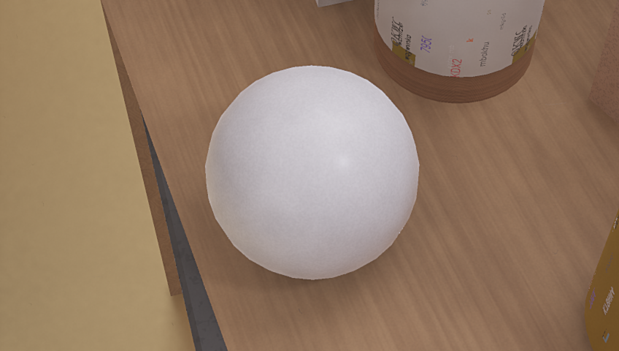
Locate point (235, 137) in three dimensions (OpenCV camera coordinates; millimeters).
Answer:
(-22, -11, 332)

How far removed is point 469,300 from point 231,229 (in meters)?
0.083

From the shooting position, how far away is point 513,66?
1.331 ft

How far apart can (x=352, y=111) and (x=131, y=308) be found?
1012 mm

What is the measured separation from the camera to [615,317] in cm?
32.5

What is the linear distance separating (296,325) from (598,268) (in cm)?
9.5

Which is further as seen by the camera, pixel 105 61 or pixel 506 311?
pixel 105 61

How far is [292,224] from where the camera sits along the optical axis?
32.6 cm

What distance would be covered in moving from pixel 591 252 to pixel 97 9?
1.284m

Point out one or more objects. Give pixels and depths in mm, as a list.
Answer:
- ball (312, 172): 321 mm

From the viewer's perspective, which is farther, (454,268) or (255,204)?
(454,268)

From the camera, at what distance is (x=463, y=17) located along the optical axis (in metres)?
0.375

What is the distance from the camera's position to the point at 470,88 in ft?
1.331

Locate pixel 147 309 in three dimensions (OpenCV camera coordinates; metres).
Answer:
(-0.186, 0.154, 1.301)

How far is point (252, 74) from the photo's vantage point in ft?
1.383

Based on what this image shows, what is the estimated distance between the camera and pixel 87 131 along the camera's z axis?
1450mm

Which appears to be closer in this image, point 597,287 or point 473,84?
point 597,287

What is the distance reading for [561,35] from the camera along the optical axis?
43.0cm
